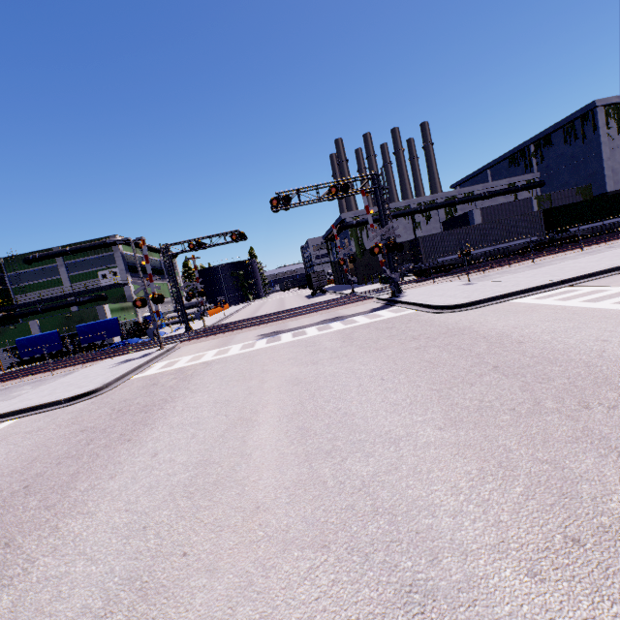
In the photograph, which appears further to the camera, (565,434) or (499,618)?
(565,434)

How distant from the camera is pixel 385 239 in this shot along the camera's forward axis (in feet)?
74.3

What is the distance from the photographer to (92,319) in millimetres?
38438

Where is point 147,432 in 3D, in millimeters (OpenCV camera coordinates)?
(-3965, 2994, 7574)

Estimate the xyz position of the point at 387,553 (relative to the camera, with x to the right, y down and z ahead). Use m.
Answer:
(0.76, 2.39, 3.04)

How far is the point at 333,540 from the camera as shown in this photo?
333cm

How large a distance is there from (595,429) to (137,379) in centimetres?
1576

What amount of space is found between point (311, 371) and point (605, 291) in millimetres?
11183

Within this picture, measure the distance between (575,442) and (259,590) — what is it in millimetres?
4152

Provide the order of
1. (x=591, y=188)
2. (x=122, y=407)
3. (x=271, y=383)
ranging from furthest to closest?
1. (x=591, y=188)
2. (x=122, y=407)
3. (x=271, y=383)

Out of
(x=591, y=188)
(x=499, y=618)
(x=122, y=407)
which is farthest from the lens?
(x=591, y=188)

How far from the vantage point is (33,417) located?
11.7 metres

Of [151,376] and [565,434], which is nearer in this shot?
[565,434]

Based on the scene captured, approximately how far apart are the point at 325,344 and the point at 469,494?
946 centimetres

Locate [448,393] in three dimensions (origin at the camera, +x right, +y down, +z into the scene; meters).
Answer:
(2.71, 1.65, 6.09)

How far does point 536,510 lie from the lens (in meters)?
3.15

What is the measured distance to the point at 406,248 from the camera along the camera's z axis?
47.1 metres

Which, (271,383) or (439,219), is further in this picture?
(439,219)

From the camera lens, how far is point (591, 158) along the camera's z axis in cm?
3931

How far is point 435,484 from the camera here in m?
3.79

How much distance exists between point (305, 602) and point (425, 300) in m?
15.7

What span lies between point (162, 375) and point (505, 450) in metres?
13.6

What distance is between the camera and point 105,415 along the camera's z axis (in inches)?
387
